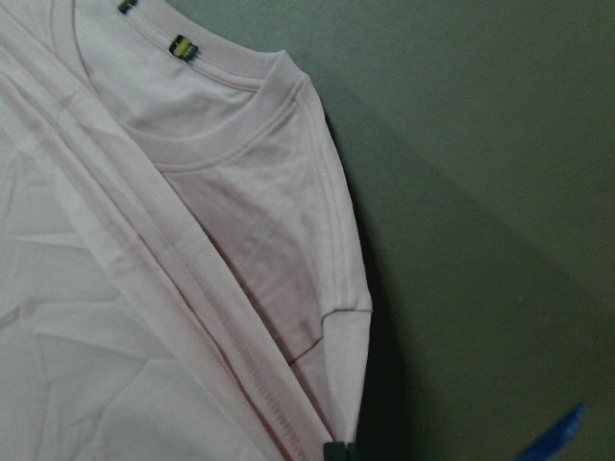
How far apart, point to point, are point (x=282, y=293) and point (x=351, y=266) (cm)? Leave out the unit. 5.6
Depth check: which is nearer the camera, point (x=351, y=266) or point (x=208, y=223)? point (x=351, y=266)
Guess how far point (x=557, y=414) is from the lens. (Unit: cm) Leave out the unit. 23.5
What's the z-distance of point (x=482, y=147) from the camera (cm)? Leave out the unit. 25.1
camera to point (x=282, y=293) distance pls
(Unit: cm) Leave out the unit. 26.1
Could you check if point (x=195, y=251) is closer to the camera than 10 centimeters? no
